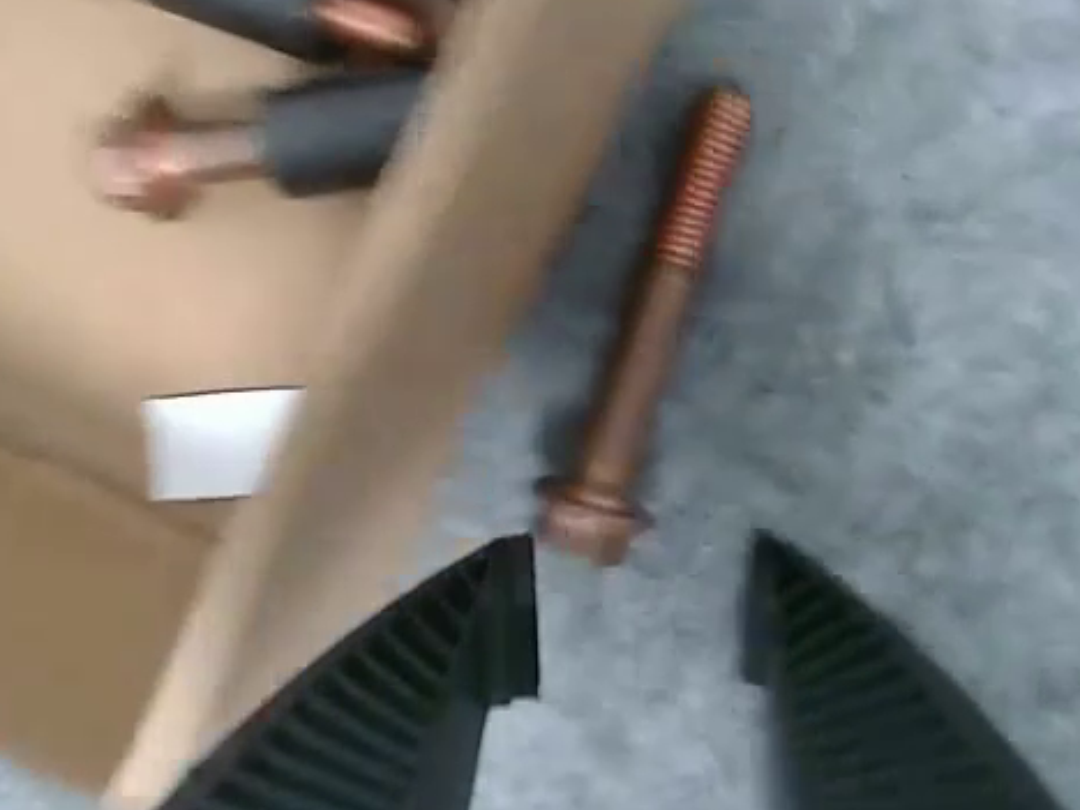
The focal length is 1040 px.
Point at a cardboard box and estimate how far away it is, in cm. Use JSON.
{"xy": [444, 296], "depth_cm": 12.6}
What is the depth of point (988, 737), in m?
0.092
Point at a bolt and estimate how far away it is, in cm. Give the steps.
Position in the image: (647, 335)
Opposite edges: (581, 555), (709, 91)
Span in pixels = √((709 - 581)² + (555 - 91)²) = 481 px
Real span ≈ 7.4 cm
Depth = focal length × real span / span in pixels = 1040 × 7.4 / 481 = 16.0 cm
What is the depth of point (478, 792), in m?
0.183
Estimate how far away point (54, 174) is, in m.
0.184
